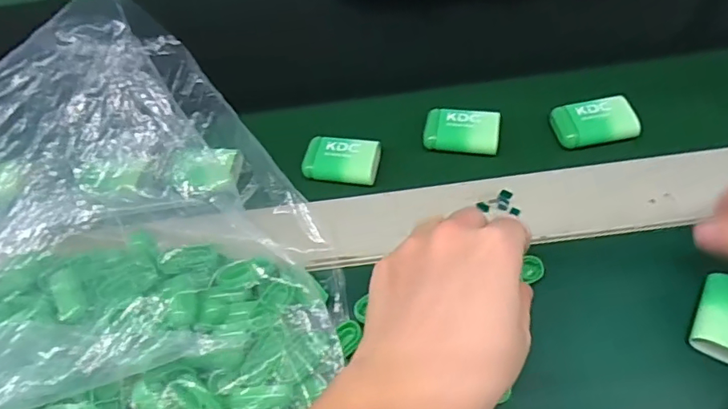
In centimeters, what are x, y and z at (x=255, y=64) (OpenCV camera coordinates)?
(-10.9, -14.0, 52.0)

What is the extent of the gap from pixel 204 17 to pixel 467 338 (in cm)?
39.2

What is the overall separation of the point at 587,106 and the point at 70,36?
326 mm

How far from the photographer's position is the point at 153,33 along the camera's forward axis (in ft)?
1.02

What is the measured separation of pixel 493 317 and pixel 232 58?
1.278ft

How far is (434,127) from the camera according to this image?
0.37 meters

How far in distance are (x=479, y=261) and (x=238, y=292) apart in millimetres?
152

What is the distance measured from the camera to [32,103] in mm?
279

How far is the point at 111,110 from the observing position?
0.942ft

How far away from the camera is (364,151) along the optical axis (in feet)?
1.19

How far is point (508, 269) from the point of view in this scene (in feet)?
0.74

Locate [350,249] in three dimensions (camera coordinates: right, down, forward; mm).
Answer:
(-8, 27, 317)

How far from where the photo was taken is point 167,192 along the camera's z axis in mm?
292

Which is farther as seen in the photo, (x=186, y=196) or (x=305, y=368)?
(x=186, y=196)

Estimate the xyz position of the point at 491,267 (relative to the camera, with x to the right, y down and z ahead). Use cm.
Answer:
(5.5, 2.7, 22.1)

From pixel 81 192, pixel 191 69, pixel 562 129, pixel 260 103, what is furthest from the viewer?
pixel 260 103

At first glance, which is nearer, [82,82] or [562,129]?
[82,82]

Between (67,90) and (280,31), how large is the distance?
27.7 centimetres

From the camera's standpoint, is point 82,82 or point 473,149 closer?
point 82,82

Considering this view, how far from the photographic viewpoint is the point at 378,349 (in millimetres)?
210

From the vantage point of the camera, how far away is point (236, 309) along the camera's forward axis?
0.30 m

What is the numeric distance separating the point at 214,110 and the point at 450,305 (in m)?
0.20

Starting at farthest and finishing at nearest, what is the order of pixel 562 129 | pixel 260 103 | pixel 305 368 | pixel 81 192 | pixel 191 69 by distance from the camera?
1. pixel 260 103
2. pixel 562 129
3. pixel 191 69
4. pixel 81 192
5. pixel 305 368
